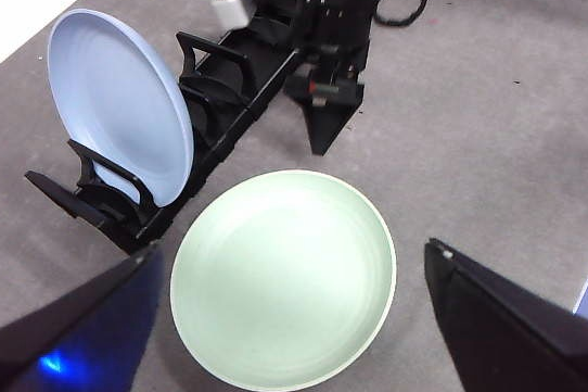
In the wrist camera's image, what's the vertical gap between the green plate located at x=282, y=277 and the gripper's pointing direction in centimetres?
down: 18.7
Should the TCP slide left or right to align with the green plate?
left
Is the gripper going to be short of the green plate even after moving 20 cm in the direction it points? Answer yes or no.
Yes.
